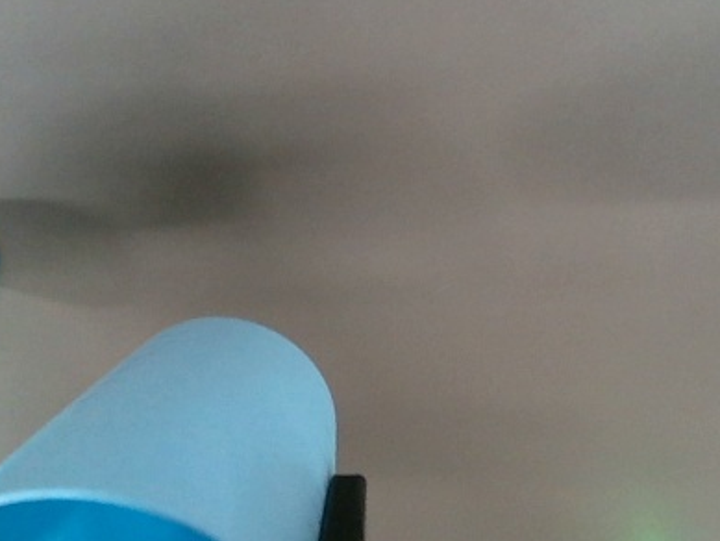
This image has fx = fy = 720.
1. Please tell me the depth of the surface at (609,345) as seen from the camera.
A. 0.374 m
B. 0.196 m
A
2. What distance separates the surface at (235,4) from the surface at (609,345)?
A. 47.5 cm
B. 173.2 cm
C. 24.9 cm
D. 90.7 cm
C
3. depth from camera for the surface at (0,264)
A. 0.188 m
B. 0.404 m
B
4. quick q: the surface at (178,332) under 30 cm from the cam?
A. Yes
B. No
A
